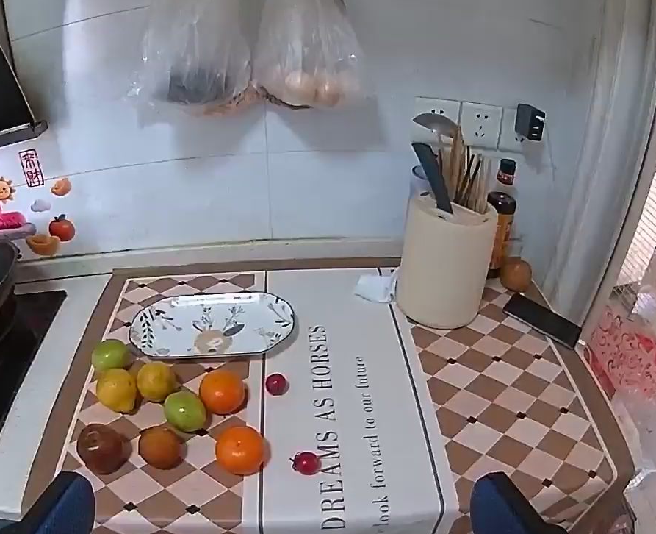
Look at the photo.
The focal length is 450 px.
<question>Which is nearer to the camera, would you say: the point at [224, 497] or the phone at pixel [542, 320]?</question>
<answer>The point at [224, 497]</answer>
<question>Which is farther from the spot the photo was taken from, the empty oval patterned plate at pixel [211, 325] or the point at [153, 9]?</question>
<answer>The empty oval patterned plate at pixel [211, 325]</answer>
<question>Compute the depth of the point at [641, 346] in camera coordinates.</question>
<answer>76.0 centimeters</answer>
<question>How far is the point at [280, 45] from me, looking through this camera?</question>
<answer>63.6 centimeters</answer>
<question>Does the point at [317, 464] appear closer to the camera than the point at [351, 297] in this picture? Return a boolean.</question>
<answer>True</answer>
